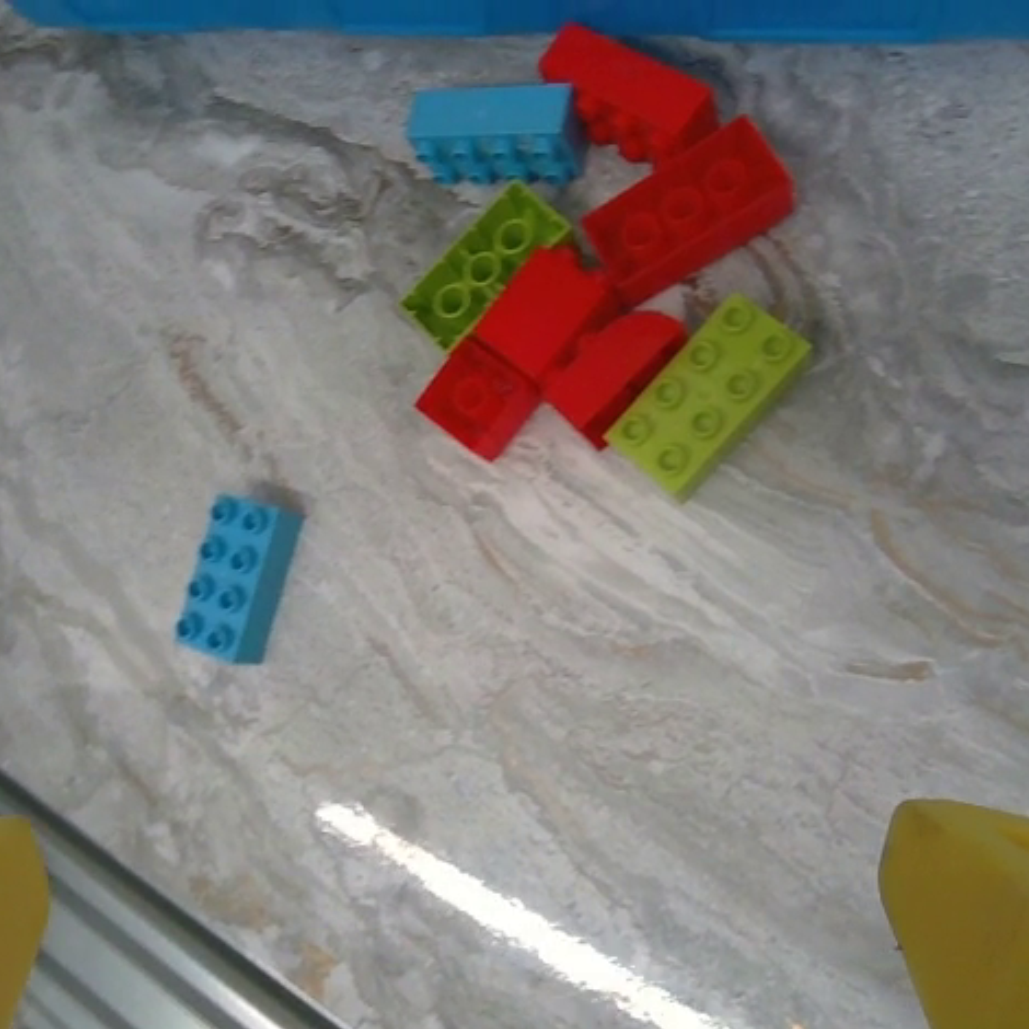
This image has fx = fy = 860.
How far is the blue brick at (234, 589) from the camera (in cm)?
33.7
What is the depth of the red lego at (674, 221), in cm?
27.1
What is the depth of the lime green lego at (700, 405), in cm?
26.9
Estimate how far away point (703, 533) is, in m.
0.290
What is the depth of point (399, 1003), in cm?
30.5
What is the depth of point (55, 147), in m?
0.451
